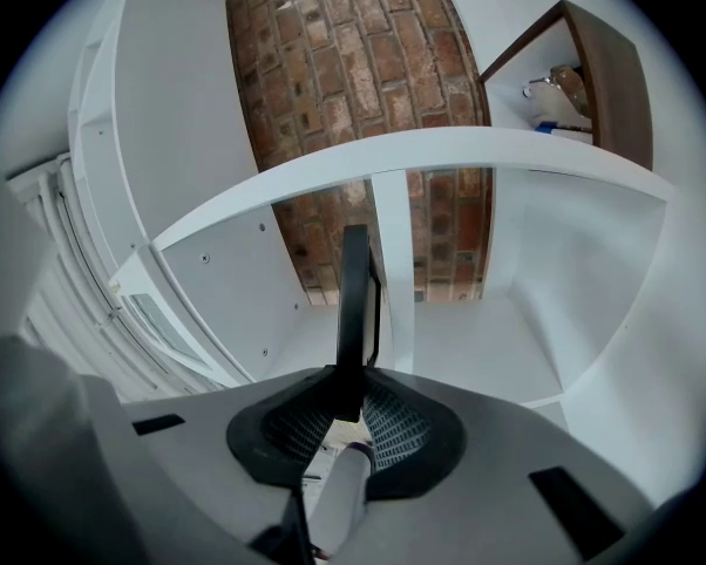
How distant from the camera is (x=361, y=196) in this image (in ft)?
1.140

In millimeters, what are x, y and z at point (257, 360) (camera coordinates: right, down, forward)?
(-160, 132, 264)

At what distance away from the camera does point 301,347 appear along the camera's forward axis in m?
0.326

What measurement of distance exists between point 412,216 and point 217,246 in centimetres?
35.6

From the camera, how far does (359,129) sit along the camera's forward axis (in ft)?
0.902

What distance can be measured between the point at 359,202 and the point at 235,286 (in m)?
0.286

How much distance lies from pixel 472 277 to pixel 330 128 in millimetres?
463

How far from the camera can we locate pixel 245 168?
0.870 feet

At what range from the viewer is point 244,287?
25.3cm

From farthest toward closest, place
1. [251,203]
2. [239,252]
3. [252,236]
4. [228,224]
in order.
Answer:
[252,236]
[239,252]
[228,224]
[251,203]

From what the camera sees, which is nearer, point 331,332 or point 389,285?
point 389,285

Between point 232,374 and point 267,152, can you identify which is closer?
point 232,374

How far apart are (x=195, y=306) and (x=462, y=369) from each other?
0.370m

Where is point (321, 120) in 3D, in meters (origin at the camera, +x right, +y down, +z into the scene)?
(-0.060, -0.323, 0.273)

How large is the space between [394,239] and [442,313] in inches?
11.84

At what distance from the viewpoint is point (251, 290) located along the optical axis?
26.7 centimetres

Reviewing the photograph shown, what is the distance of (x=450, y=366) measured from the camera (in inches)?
9.13

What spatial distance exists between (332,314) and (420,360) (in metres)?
0.211

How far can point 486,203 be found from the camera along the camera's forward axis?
29.7 cm

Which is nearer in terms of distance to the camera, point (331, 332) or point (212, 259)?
point (212, 259)

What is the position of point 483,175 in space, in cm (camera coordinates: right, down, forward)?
(25.8, -20.8, 26.9)

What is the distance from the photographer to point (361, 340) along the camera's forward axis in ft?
0.347

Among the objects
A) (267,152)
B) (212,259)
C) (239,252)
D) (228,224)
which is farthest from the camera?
(267,152)
